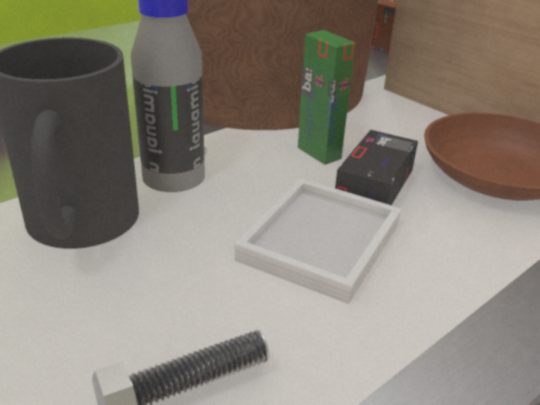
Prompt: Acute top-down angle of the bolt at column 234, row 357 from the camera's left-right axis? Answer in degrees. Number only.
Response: 27

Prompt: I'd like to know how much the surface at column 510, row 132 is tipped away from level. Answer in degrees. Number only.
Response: 52

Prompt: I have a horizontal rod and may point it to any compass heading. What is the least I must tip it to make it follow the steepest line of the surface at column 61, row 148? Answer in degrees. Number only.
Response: 90

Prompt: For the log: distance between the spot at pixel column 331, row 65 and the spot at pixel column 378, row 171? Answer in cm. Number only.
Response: 8

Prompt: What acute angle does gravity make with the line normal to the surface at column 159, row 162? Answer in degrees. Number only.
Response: 90

